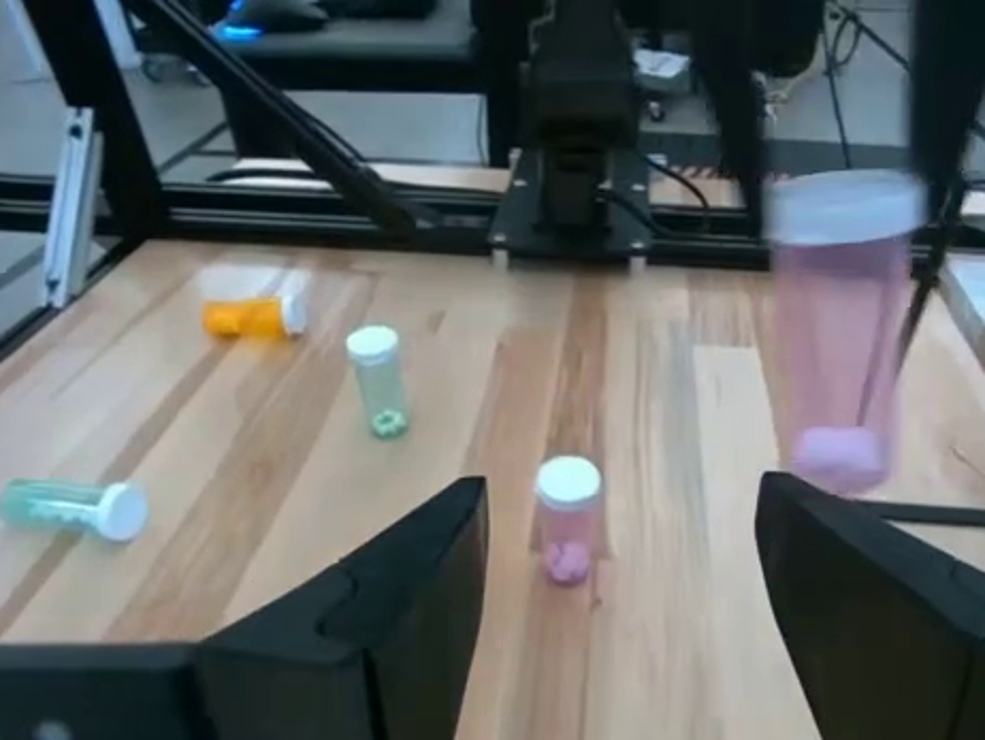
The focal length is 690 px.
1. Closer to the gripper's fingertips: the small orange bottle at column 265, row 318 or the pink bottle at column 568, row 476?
The pink bottle.
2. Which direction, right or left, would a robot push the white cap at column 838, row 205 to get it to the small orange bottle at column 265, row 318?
Left.
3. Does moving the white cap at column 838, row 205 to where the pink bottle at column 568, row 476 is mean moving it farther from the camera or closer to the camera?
Farther.
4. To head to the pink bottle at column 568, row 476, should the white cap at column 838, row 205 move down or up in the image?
Down.
